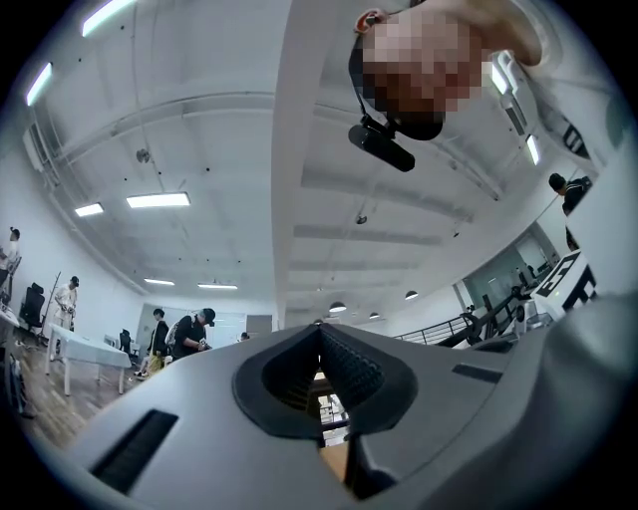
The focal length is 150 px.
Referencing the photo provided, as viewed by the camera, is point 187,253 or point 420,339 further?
point 420,339

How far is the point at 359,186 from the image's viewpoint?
8.980 ft

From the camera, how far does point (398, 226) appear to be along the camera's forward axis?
154.61 inches

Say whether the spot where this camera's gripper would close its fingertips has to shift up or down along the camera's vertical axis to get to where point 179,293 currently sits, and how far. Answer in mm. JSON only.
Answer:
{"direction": "down", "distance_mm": 1470}

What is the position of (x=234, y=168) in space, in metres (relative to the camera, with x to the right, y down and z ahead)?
(-1.388, -1.412, 2.163)

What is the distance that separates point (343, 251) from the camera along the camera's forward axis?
4492mm

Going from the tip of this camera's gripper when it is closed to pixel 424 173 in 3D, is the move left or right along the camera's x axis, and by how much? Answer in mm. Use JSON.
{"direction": "right", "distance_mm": 2196}

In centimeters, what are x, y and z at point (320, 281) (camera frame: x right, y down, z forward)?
(12.0, 112.3, 576.6)

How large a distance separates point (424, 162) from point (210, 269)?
6533mm

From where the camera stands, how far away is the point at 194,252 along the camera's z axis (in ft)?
12.25

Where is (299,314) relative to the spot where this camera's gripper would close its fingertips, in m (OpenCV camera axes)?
(-0.937, 3.177, 7.392)

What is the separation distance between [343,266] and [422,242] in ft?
9.49

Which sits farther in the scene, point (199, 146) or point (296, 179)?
point (199, 146)

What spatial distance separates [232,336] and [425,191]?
22.764 ft

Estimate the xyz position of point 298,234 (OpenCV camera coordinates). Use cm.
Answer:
(-45.0, -43.0, 356.4)

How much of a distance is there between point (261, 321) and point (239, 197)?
13.714 feet

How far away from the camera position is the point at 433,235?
4450mm

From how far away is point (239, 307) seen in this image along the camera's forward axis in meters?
4.92

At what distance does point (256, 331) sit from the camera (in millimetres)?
4650

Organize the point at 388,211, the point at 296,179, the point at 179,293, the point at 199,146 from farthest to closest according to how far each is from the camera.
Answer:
the point at 179,293 → the point at 388,211 → the point at 199,146 → the point at 296,179

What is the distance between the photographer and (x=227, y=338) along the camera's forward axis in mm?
4211

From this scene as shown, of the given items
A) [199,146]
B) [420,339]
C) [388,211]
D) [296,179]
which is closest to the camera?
[296,179]

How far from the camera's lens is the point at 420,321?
5.54 meters

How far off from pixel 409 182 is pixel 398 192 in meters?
0.32

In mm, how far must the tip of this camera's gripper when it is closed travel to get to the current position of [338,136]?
2621

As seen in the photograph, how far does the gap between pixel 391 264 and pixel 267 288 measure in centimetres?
501.4

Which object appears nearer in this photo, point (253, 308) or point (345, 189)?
point (345, 189)
